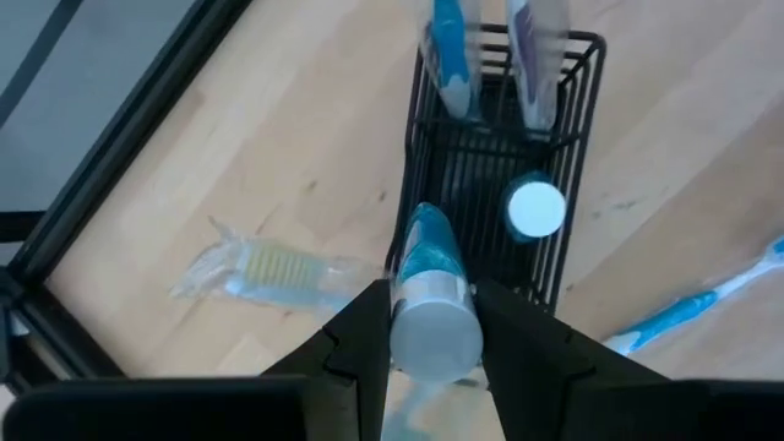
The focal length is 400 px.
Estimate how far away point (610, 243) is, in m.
0.25
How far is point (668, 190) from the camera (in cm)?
23.9
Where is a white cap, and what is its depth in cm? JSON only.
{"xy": [537, 210], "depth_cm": 15.7}
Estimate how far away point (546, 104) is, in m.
0.20
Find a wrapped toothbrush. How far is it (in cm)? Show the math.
Location: (265, 270)
Edge pixels: (273, 304), (280, 242)
Size in the image = √((280 − 273)² + (304 − 242)²) = 62 px
Real size ≈ 4.8 cm
Depth = focal length × real size ÷ size in the image = 400 × 4.8 ÷ 62 = 31.0 cm
